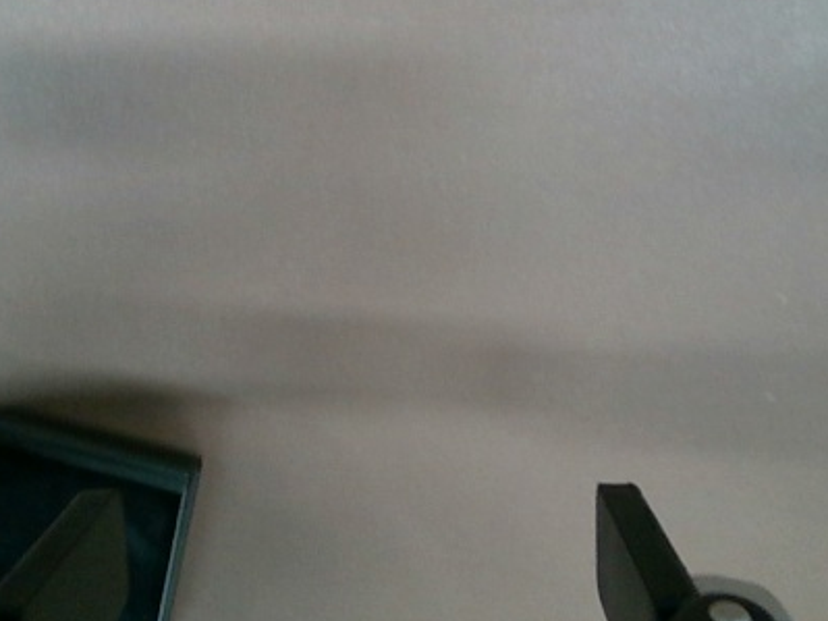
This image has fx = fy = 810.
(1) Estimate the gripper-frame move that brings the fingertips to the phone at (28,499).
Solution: Left: 11.1 centimeters, down: 4.3 centimeters, forward: 8.7 centimeters
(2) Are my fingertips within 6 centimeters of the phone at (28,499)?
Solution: No
